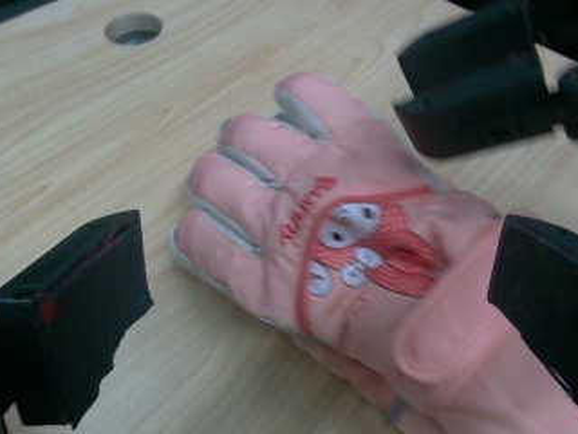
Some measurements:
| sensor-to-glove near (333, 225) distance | 15.0 cm |
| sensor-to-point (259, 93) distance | 30.5 cm |
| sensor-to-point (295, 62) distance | 32.7 cm |
